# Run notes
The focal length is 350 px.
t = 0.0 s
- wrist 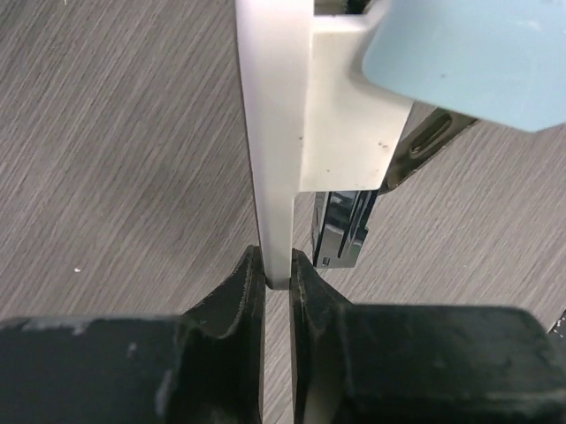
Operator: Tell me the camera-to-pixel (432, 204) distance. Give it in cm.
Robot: Approx. 21.9 cm
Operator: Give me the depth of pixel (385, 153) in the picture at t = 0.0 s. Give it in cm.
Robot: Approx. 6.3 cm
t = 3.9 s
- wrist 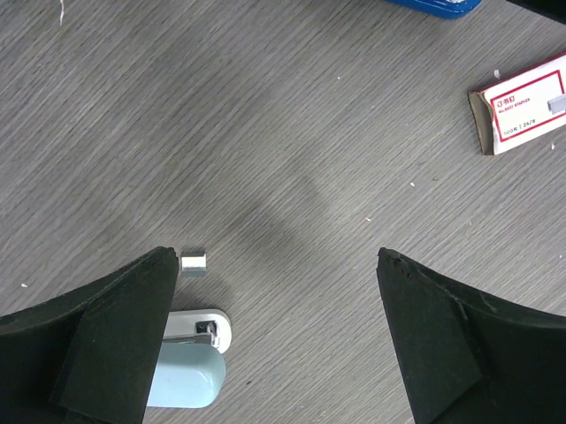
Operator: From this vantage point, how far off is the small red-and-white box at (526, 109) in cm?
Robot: Approx. 19.8 cm
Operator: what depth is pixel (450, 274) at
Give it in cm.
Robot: Approx. 23.2 cm
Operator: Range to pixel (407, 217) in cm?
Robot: Approx. 21.8 cm
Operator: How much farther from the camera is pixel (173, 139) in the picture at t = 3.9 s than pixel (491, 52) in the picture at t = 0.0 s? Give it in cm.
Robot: 14.8 cm
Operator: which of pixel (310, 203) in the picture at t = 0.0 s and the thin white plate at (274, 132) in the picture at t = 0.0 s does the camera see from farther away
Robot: Pixel (310, 203) in the picture at t = 0.0 s
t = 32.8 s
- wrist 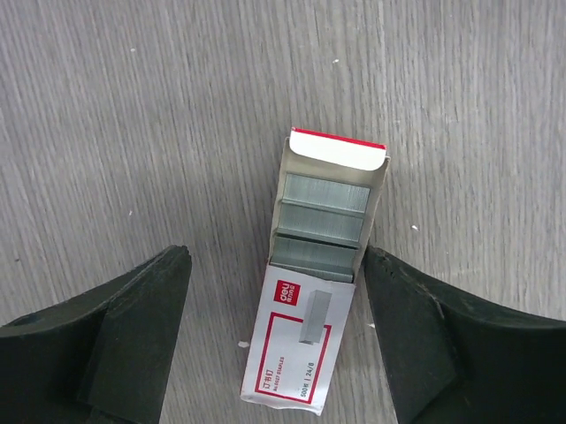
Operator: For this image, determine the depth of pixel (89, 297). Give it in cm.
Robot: Approx. 9.1 cm
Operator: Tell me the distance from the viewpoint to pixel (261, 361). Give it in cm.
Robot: Approx. 15.5 cm
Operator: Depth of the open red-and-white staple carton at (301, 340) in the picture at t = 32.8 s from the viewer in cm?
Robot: Approx. 15.0 cm
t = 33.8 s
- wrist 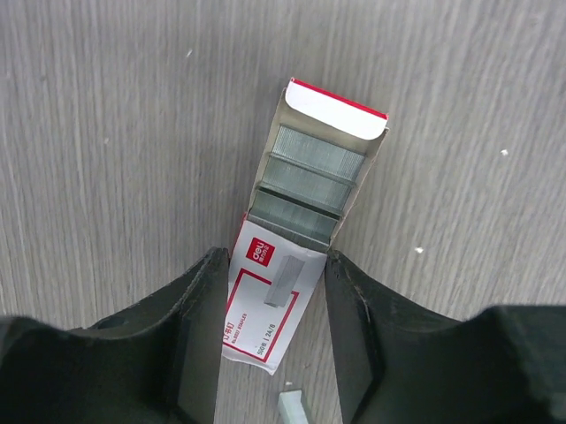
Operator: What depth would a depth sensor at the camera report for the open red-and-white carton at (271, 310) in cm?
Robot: Approx. 14.6 cm
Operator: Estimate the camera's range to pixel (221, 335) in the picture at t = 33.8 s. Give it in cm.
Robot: Approx. 12.7 cm
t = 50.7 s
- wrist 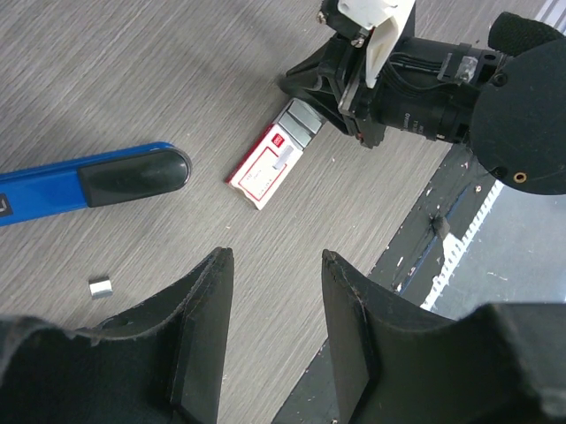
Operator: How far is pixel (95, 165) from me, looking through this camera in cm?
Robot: Approx. 20.1 cm
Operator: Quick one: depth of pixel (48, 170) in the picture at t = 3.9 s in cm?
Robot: Approx. 18.9 cm
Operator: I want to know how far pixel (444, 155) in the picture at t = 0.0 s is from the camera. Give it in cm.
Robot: Approx. 21.6 cm
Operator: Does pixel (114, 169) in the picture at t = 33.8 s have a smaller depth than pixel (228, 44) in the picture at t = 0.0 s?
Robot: Yes
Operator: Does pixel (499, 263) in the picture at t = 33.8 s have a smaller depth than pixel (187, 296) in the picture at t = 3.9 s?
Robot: Yes
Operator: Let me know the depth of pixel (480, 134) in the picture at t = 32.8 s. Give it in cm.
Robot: Approx. 13.8 cm
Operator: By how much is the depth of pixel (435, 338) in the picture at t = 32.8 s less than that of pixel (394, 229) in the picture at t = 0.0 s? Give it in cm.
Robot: 13.7 cm
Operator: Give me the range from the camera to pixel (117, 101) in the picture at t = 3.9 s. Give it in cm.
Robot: Approx. 18.5 cm
